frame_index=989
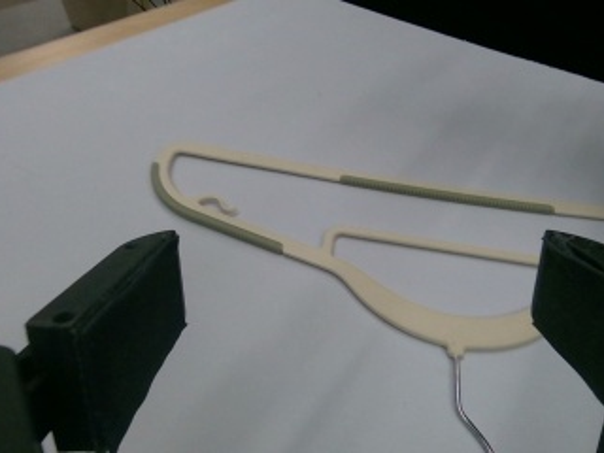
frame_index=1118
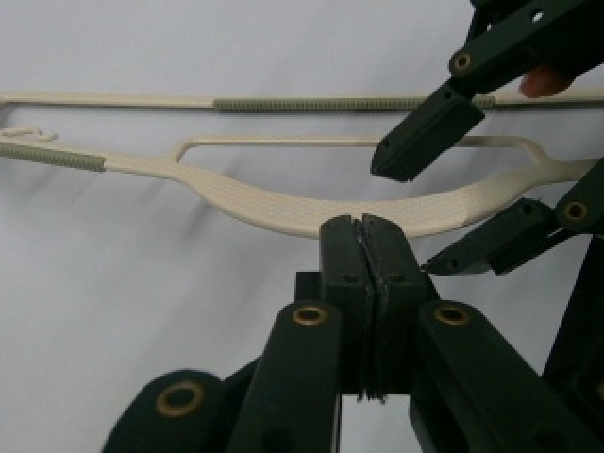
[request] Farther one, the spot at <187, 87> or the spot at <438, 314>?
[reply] The spot at <187, 87>
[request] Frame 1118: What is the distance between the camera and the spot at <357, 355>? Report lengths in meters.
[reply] About 0.078 m
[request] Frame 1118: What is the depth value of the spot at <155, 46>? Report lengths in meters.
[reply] About 0.252 m
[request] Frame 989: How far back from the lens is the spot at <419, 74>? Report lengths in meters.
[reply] About 0.406 m
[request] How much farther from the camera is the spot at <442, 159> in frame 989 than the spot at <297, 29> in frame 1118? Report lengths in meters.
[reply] 0.065 m
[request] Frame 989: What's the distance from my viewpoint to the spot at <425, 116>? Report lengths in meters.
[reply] About 0.355 m
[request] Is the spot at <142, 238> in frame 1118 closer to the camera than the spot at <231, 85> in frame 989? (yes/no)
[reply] Yes
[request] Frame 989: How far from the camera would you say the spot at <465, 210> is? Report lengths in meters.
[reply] About 0.276 m
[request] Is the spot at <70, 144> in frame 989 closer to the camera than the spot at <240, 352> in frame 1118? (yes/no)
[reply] No
